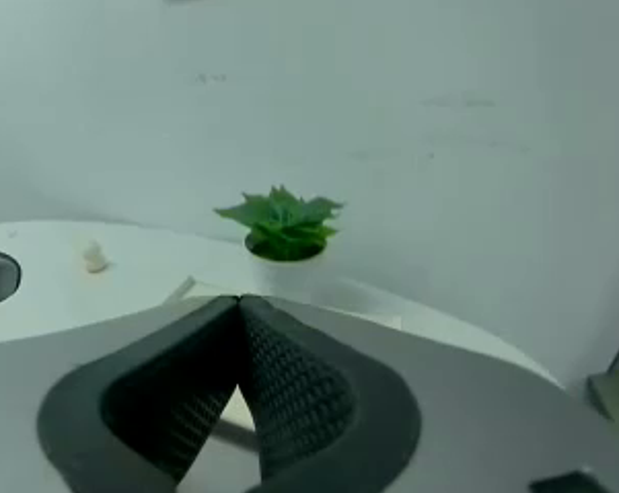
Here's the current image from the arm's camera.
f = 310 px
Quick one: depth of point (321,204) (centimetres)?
38.5 centimetres.
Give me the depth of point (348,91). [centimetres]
44.8 centimetres.
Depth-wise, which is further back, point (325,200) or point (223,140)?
Point (223,140).
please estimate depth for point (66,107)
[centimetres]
52.2 centimetres.
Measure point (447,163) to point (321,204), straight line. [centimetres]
24.1 centimetres.
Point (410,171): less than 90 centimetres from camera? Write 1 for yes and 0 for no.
1
